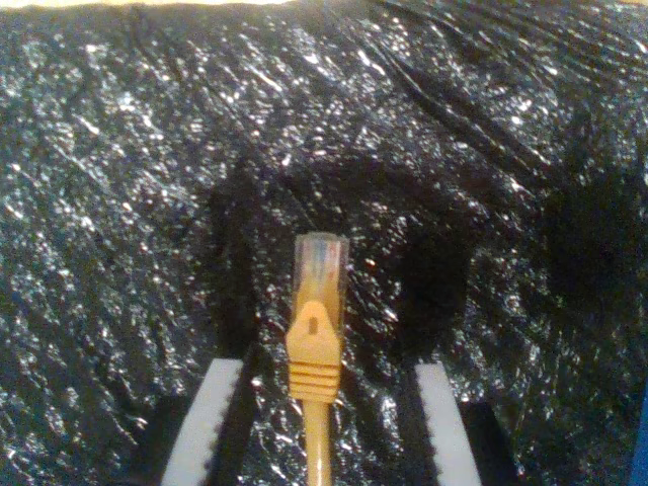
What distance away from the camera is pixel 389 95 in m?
0.137

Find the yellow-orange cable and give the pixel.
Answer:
[316,345]

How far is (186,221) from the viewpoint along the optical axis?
0.466 feet

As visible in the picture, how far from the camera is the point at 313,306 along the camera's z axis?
0.428 ft

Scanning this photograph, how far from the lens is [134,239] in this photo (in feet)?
0.468

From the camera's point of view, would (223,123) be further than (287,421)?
No

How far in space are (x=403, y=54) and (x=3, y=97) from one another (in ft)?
0.284

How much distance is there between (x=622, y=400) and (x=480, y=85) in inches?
3.68

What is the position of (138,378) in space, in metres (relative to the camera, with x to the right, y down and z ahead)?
(-0.048, 0.034, 0.153)

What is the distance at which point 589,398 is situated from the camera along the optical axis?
0.164 meters

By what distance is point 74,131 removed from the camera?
13.6 centimetres

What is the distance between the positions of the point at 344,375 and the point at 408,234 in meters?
0.039

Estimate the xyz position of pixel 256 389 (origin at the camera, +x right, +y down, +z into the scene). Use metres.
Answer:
(-0.019, 0.037, 0.154)

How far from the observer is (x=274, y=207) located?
142 mm

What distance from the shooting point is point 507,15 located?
5.30 inches

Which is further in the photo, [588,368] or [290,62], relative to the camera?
[588,368]

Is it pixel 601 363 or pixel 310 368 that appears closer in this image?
pixel 310 368

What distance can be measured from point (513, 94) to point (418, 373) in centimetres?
6.5
